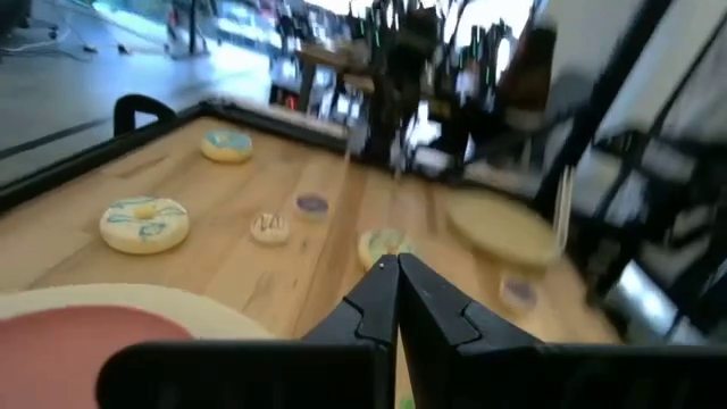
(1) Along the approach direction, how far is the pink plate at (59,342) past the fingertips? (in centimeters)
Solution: 11.1
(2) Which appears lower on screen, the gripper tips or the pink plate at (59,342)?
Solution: the pink plate at (59,342)
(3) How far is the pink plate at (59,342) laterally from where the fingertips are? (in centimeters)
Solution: left by 22.6
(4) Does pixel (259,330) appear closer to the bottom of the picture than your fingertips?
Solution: yes
